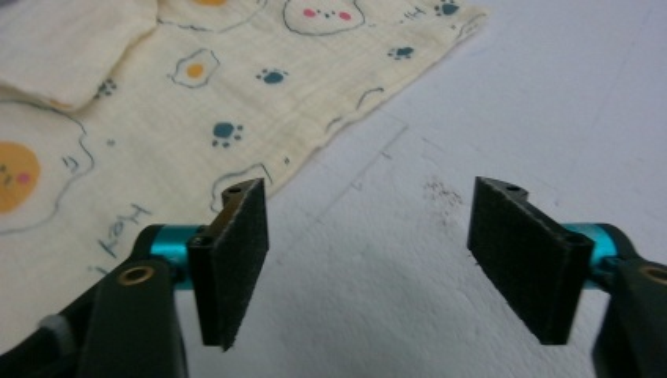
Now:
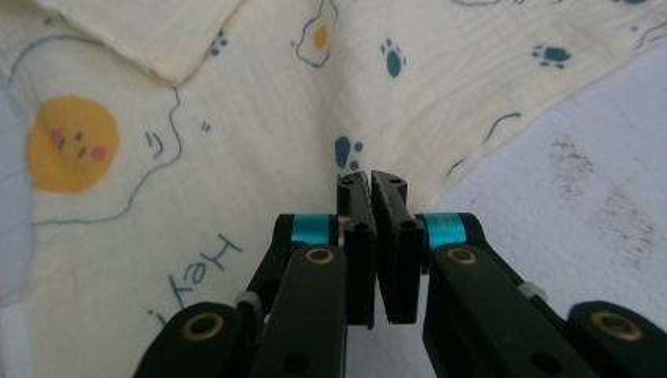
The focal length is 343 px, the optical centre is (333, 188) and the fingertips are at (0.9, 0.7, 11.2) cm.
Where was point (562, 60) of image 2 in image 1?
[408, 53]
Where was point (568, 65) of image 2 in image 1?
[413, 55]
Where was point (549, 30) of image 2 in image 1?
[397, 38]
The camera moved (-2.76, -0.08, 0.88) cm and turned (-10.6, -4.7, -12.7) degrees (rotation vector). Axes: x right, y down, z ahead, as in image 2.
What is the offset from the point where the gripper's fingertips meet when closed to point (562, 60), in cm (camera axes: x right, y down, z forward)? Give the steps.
In image 1: (408, 53)
Lens distortion: small
With the camera's turn undone = (408, 53) rotated by (10.6, 4.7, 12.7) degrees = (486, -5)
Shift in x = 486 - 562 = -76 px
Pixels from centre = 486 - 333 = 153 px
Depth = (focal length * move right - pixels from centre * move ahead) / shift = (343 * (-2.76) - 153 * 0.88) / (-76) = (-946.68 - 134.64) / (-76) = -1081.32 / (-76) = 14.2 cm
Right of the camera = (x - centre x) * depth / focal length = (562 - 333) * 14.2 / 343 = 9.5 cm
Down from the camera = (y - centre y) * depth / focal length = (60 - 188) * 14.2 / 343 = -5.3 cm
From the fingertips = (right, down, depth) - fingertips = (9.5, -5.3, 14.2) - (0.9, 0.7, 11.2) = (8.6, -6.0, 3.0) cm
If I closed now, would that point be between the fingertips? no
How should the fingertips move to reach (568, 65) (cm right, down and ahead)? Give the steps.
In image 1: (413, 55)
Lens distortion: small
With the camera's turn undone = (413, 55) rotated by (10.6, 4.7, 12.7) degrees = (491, -1)
Shift in x = 491 - 568 = -77 px
Pixels from centre = 491 - 333 = 158 px
Depth = (focal length * move right - pixels from centre * move ahead) / shift = (343 * (-2.76) - 158 * 0.88) / (-77) = (-946.68 - 139.04) / (-77) = -1085.72 / (-77) = 14.1 cm
Right of the camera ≈ 9.8 cm
Down from the camera ≈ -5.2 cm
From the fingertips = (right, down, depth) - fingertips = (9.8, -5.2, 14.1) - (0.9, 0.7, 11.2) = (8.9, -5.9, 2.9) cm
If I closed now, would that point be between the fingertips? no
